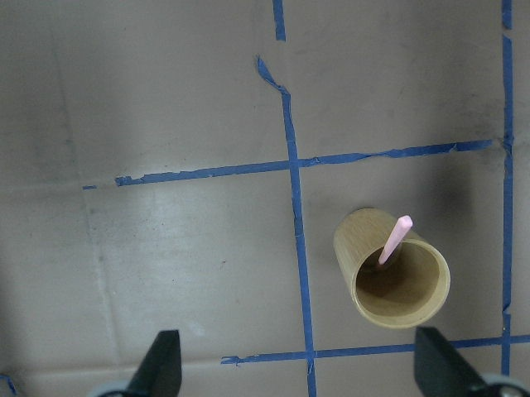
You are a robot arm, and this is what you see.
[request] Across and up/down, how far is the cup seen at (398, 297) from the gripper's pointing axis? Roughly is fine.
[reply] 5 in right, 2 in down
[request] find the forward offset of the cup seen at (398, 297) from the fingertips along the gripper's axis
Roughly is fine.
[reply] 8 in
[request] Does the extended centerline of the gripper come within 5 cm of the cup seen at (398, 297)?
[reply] no
